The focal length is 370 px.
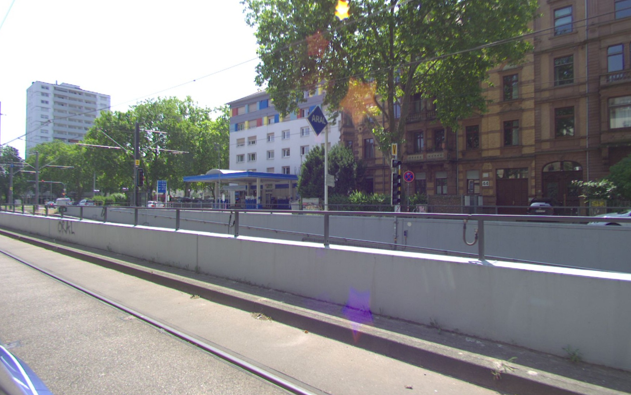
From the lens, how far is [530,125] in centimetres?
2752

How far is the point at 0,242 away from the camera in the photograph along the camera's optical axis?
1389cm

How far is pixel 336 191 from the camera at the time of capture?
32851 mm

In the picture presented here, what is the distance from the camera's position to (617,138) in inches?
914

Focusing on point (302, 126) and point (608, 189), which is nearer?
point (608, 189)

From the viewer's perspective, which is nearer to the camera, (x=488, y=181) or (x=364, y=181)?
(x=488, y=181)

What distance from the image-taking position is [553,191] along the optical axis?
27.1 m

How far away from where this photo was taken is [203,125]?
71.3 metres

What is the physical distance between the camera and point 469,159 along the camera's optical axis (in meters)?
30.5

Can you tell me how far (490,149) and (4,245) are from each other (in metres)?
30.4

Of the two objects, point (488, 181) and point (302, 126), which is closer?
point (488, 181)

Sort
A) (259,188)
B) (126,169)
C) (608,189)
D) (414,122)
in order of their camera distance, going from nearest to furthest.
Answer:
(608,189) < (414,122) < (259,188) < (126,169)

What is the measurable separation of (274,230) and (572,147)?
73.8 feet

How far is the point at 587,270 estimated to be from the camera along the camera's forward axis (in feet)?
30.7

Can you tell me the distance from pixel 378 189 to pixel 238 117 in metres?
38.3

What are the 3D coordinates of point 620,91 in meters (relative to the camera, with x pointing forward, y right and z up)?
(23.14, 19.36, 6.54)

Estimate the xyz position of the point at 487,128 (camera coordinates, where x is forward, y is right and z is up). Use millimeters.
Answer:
(29591, 13937, 5459)

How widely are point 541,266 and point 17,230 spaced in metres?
20.7

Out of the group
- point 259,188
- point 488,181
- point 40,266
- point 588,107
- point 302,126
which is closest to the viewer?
point 40,266

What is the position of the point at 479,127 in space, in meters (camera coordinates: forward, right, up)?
(32.76, 14.67, 6.08)

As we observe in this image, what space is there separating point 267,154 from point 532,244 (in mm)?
53539

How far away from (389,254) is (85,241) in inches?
381

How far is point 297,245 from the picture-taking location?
16.1 meters
